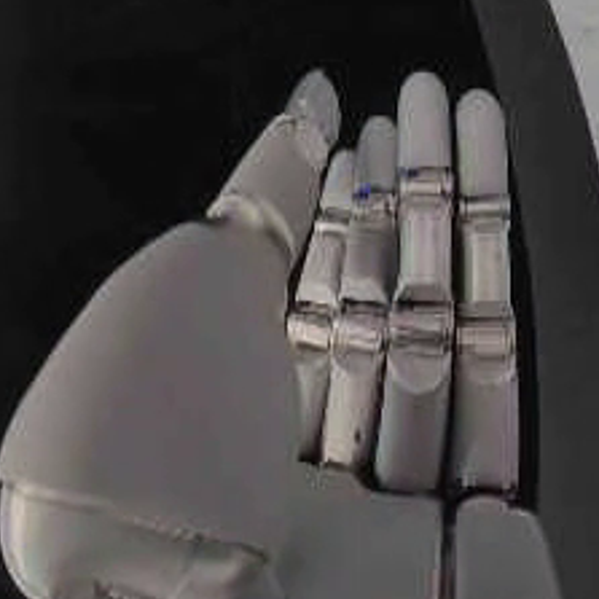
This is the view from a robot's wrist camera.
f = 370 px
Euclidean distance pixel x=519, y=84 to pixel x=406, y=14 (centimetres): 49
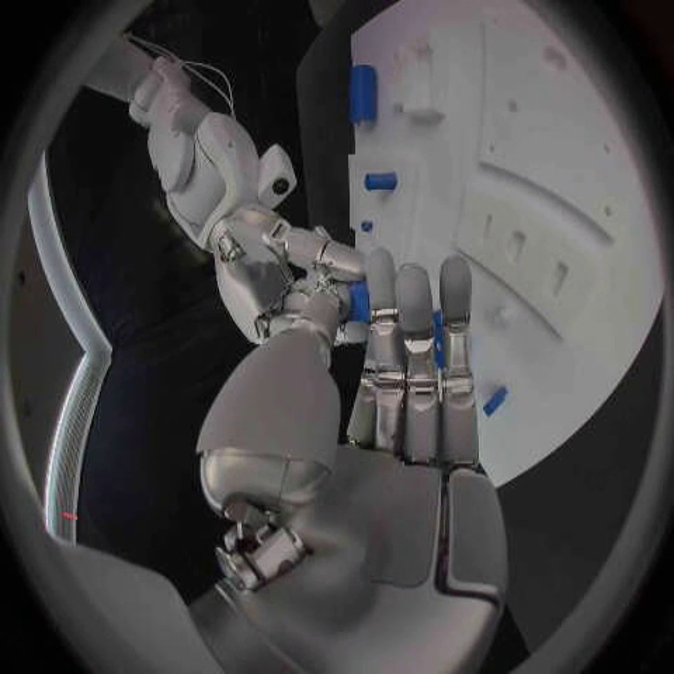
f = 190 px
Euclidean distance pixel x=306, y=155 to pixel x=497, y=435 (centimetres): 65
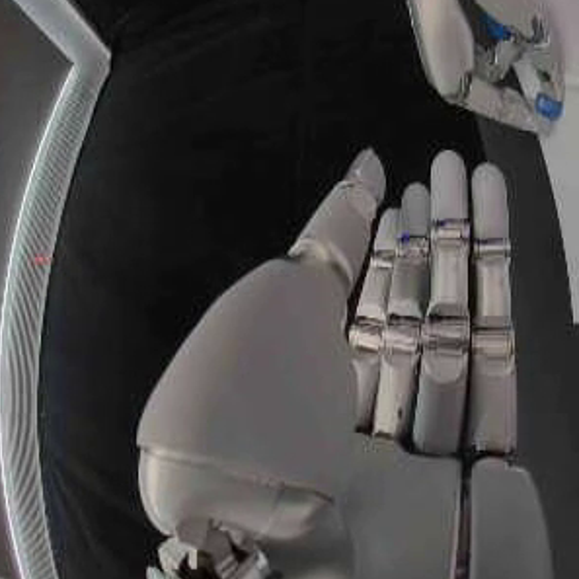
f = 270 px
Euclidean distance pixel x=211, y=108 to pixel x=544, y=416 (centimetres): 107
